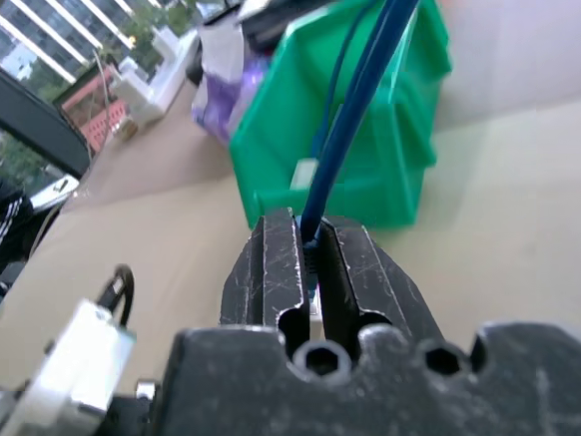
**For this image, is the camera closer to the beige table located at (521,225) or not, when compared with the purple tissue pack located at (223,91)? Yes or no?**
yes

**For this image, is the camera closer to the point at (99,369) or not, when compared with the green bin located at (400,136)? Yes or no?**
yes

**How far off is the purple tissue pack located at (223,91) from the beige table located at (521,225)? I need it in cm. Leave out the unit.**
29.0

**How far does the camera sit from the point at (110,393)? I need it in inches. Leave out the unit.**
5.4

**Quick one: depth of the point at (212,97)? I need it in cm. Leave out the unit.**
40.6

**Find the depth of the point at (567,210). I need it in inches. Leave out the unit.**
7.8

